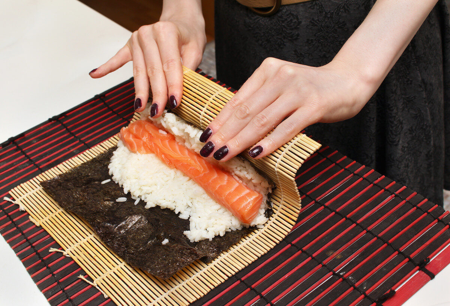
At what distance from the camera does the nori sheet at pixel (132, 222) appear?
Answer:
It's 58.1 cm away.
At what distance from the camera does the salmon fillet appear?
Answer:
It's 61.2 cm away.
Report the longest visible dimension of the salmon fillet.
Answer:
I'd say 15.5 cm.
